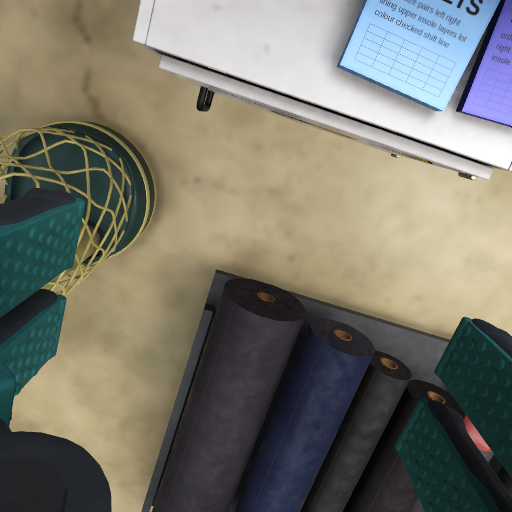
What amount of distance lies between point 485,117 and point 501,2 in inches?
4.66

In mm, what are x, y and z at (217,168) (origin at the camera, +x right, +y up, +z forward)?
(-163, 371, 1778)

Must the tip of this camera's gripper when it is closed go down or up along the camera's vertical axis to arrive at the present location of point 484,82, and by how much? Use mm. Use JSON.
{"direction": "up", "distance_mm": 219}

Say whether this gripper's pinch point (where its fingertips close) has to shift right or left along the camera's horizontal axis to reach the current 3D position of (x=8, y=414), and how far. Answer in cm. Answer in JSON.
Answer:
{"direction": "left", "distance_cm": 2.8}

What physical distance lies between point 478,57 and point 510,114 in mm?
75

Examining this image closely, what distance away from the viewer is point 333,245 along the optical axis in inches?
74.01

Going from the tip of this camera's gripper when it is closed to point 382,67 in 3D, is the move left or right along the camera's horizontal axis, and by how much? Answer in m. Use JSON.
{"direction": "right", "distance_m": 0.140}

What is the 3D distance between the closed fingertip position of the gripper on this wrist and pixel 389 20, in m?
0.446

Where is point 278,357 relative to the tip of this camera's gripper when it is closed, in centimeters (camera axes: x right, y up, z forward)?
(8.4, -35.4, 143.7)

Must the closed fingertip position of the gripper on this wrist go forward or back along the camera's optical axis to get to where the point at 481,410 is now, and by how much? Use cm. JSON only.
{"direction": "back", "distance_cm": 2.1}

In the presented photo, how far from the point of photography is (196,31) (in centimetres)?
47.3

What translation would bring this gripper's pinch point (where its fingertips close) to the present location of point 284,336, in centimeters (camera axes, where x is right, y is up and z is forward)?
(10.4, -26.9, 140.2)

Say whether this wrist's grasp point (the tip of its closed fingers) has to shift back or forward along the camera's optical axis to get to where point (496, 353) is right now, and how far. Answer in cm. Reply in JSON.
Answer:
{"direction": "back", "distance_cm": 2.0}

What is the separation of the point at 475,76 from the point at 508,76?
37mm

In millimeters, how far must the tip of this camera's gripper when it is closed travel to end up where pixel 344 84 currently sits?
438

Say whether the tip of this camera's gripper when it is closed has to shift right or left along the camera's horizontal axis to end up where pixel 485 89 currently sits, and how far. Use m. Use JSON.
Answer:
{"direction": "right", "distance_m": 0.259}

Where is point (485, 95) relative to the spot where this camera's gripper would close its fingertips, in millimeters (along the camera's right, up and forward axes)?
(261, 206, 349)

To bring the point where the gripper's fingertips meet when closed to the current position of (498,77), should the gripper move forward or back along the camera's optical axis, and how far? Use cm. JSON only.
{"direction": "forward", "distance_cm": 34.3}

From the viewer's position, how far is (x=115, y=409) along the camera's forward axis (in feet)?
7.113

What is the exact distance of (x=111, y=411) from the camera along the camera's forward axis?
2.172 metres
